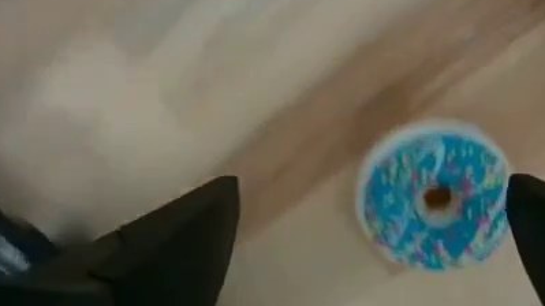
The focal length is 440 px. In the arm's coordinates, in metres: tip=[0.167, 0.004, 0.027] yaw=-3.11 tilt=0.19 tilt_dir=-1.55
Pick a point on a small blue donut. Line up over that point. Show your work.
Small blue donut: at (437, 231)
Where the gripper would land: (369, 166)
Offset right in the image ≈ 0.021 m
Offset up in the image ≈ -0.020 m
Image right, in the arm's axes = (cos(yaw), sin(yaw)) = (cos(-3.11), sin(-3.11)) = (-1.000, -0.032)
Image up, in the arm's axes = (-sin(yaw), cos(yaw)) = (0.032, -1.000)
Move = offset right × image right + offset up × image up = 0.021 × (-1.000, -0.032) + (-0.020) × (0.032, -1.000) = (-0.022, 0.019) m
New position = tip + move = (0.167, 0.004) + (-0.022, 0.019) = (0.145, 0.023) m
Distance to move = √((-0.022)² + 0.019²) = 0.029 m
Lined up before the move (within 0.02 m)? 0.029 ≥ 0.02, so no
